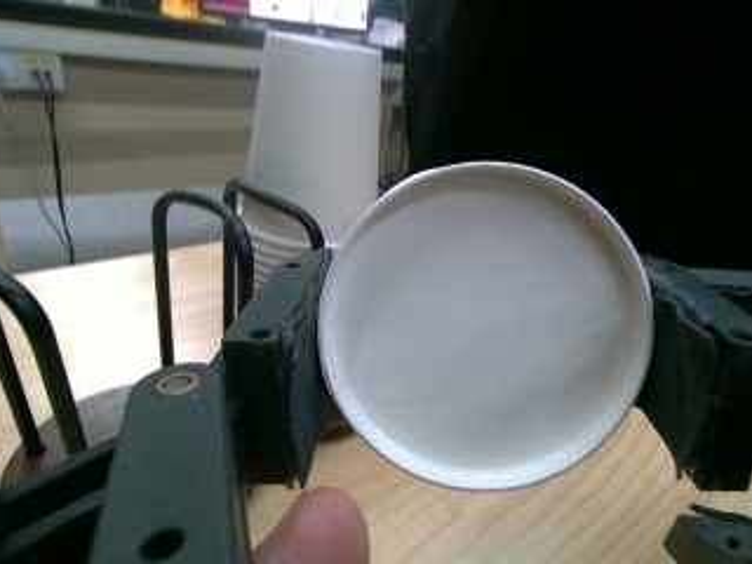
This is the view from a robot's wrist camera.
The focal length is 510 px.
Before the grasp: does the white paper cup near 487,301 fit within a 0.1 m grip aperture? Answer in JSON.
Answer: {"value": true}
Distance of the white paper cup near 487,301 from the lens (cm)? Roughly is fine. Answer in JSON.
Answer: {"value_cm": 10}
